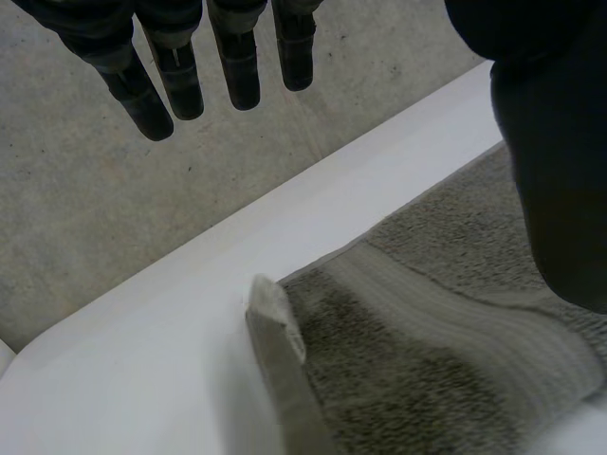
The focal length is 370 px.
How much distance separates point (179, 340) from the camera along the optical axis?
35.2 cm

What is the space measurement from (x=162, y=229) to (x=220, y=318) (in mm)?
297

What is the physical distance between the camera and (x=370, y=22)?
66.0 centimetres

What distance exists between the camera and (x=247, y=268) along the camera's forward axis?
1.378 feet

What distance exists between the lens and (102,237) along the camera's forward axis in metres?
0.56

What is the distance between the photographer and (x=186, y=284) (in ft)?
1.52

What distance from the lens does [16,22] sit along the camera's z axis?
1.565 ft

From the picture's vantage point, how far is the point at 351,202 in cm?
43.7

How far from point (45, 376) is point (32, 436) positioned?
0.376 ft

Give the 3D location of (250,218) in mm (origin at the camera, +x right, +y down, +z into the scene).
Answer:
(-82, -19, 569)

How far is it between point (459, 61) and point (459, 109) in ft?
0.88

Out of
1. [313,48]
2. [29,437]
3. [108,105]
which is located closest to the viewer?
[29,437]

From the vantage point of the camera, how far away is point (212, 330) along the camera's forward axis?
1.109 ft

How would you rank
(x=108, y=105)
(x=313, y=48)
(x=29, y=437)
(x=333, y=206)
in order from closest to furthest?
1. (x=29, y=437)
2. (x=333, y=206)
3. (x=108, y=105)
4. (x=313, y=48)

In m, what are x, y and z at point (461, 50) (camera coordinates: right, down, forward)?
(0.316, -0.363, 0.744)

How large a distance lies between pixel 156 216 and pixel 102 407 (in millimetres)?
330

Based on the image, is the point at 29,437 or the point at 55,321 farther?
the point at 55,321

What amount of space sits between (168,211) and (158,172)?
0.205ft

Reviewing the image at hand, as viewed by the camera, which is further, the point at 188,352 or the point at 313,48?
the point at 313,48

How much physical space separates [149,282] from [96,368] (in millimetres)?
163

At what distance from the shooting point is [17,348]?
0.54 meters

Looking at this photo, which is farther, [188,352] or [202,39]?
[202,39]

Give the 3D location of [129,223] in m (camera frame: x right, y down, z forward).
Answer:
(-0.271, -0.012, 0.575)
